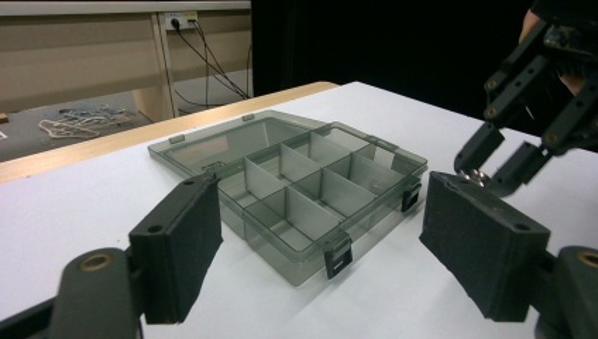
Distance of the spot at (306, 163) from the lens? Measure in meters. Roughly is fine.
0.32m

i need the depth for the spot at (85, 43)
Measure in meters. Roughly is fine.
1.32m

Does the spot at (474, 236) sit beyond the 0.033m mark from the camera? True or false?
true

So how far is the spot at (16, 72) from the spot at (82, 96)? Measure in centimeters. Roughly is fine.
23cm

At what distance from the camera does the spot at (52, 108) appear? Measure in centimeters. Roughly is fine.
204cm

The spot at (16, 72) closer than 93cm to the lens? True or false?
false

